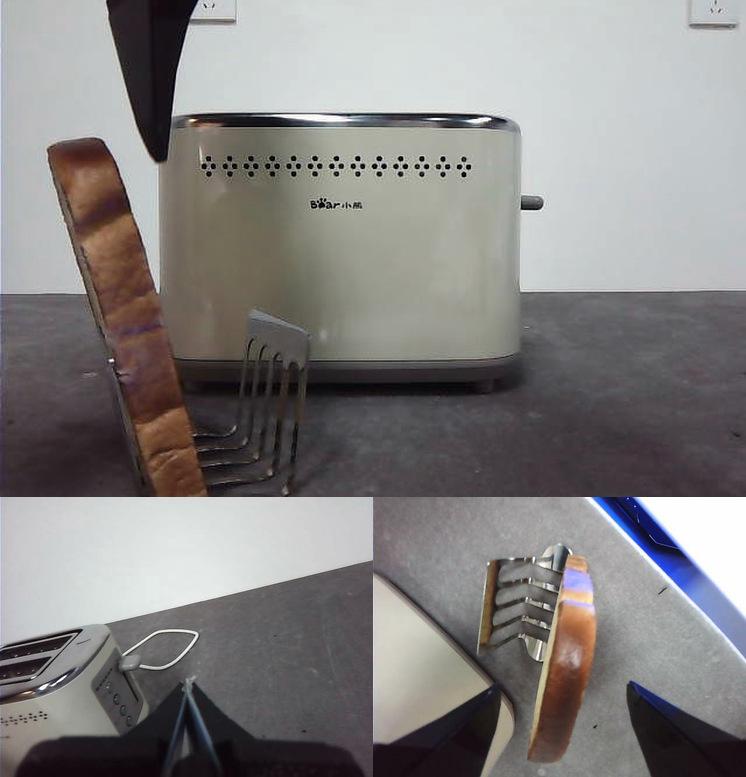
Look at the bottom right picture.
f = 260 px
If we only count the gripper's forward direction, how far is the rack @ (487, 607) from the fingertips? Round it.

4 in

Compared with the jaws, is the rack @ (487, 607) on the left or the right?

Left

